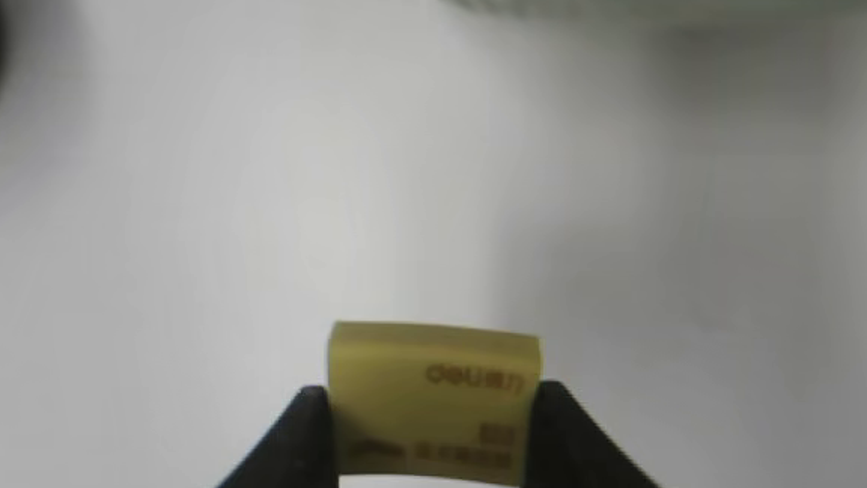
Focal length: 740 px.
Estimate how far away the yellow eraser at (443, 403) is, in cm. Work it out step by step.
True size ~ 2.9 cm
Opposite edges: (330, 396), (530, 409)
Size in the image = sqrt((530 - 330)**2 + (409 - 396)**2) = 200 px
Depth = focal length * true size / size in the image = 740 * 2.9 / 200 = 10.7 cm
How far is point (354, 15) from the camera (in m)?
0.188
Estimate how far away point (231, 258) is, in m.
0.204
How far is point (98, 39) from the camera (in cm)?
19.3
